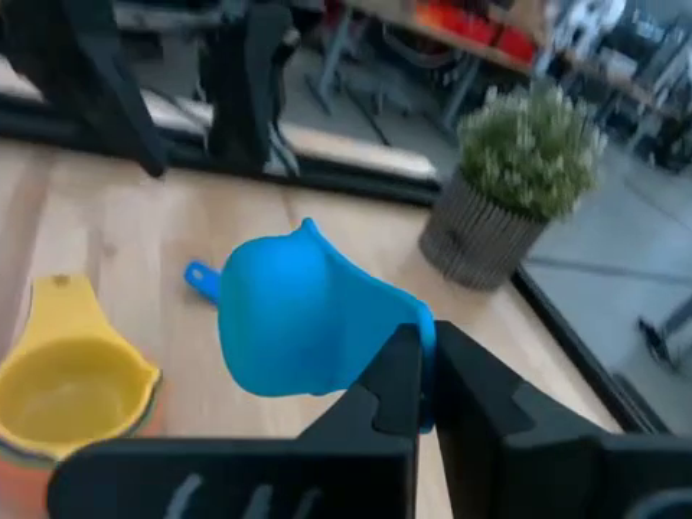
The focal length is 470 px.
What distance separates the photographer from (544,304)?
0.578 meters

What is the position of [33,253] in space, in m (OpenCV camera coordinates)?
(-0.246, -0.005, 0.379)

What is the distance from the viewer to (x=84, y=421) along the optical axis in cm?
26.8

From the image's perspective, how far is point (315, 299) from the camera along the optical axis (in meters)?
0.160

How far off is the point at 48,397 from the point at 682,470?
0.305 m

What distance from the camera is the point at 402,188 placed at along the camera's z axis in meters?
0.681

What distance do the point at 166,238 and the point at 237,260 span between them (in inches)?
11.98

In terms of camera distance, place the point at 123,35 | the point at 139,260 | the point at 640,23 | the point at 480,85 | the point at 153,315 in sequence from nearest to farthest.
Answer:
the point at 123,35 → the point at 153,315 → the point at 139,260 → the point at 480,85 → the point at 640,23

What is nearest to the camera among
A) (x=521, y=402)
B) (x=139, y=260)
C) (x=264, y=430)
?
(x=521, y=402)

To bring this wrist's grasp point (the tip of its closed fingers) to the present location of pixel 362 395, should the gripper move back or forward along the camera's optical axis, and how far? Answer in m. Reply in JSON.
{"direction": "back", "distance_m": 0.039}

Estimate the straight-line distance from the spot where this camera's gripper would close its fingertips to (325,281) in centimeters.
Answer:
5.9

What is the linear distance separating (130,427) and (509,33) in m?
3.790

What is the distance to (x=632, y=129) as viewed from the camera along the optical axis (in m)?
4.952

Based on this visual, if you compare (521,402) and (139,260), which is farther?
(139,260)

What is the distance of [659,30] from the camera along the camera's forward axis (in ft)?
14.574

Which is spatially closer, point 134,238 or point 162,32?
point 162,32

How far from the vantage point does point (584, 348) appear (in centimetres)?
52.9

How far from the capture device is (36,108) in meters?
0.499

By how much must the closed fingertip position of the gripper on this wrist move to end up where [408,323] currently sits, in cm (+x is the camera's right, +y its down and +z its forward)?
(-0.3, -0.5, -0.4)

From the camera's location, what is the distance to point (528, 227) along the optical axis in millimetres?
509

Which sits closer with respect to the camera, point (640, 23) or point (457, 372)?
point (457, 372)

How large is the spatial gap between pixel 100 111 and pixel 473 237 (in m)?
0.411

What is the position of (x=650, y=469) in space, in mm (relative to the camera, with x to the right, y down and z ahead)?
(23, 16, 33)

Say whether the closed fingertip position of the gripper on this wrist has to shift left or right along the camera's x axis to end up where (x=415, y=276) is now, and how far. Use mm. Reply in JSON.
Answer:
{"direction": "right", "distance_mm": 67}

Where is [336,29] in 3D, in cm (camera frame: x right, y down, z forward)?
(-6.0, -158.5, 320.9)

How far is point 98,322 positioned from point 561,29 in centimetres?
373.3

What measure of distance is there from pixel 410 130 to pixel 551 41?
1.215 metres
